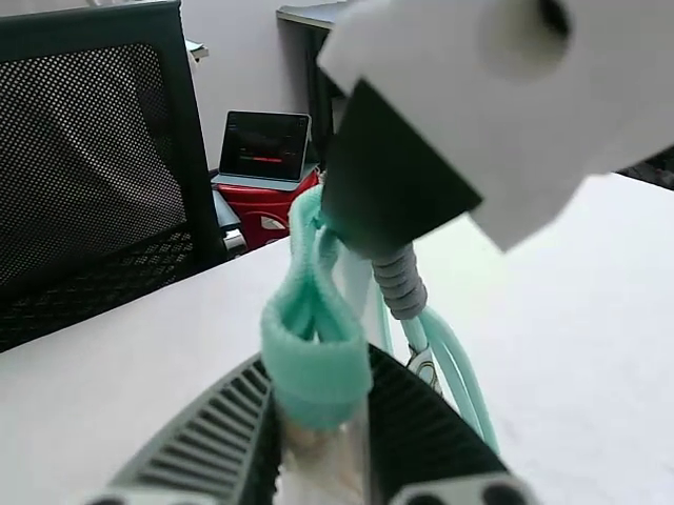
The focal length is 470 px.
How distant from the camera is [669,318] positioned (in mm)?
346

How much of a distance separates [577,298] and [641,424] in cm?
10.7

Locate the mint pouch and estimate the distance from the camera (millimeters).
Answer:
[314,363], 92 millimeters

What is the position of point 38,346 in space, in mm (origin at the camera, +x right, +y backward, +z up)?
(-221, -354, -69)

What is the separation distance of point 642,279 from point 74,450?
16.72 inches

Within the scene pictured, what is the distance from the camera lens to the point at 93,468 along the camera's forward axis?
27.6cm

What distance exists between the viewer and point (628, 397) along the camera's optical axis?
0.30 metres

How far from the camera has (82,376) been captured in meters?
0.33

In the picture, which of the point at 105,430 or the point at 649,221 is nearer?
the point at 105,430

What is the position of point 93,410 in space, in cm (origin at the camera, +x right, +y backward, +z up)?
(-15.7, -30.7, -10.1)

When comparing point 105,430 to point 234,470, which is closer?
point 234,470

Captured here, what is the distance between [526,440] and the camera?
278 millimetres

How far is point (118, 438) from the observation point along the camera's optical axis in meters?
0.29

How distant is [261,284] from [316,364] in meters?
0.31

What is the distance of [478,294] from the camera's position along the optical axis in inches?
14.73

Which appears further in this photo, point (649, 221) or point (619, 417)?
point (649, 221)

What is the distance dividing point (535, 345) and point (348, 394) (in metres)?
0.28

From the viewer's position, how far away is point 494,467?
8.2cm
